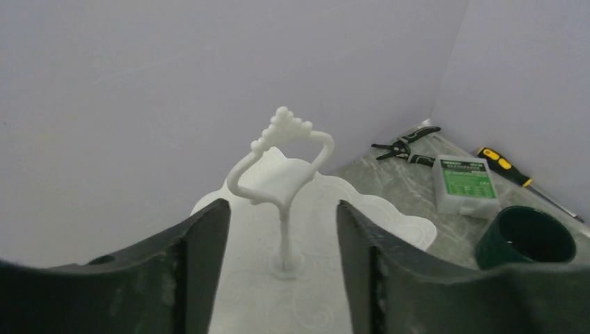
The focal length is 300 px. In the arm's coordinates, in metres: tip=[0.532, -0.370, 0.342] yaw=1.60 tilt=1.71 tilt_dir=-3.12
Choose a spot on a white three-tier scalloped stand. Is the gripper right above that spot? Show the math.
White three-tier scalloped stand: pixel (281, 296)
Going straight down, the gripper lands at: (288, 258)
Error right in the picture ≈ -0.004 m
Error up in the picture ≈ -0.023 m
Picture right, in the arm's axes = (cos(yaw), sin(yaw)) = (cos(1.60), sin(1.60)) = (-0.029, 1.000)
Picture up, in the arm's axes = (-sin(yaw), cos(yaw)) = (-1.000, -0.029)
Move = error right * picture right + error up * picture up = -0.004 * (-0.029, 1.000) + (-0.023) * (-1.000, -0.029) = (0.023, -0.003) m
Target = tip + move = (0.532, -0.370) + (0.023, -0.003) = (0.555, -0.373) m
Distance to move = sqrt(0.023^2 + (-0.003)^2) = 0.023 m
Lined up (within 0.02 m)? 0.023 >= 0.02, so no
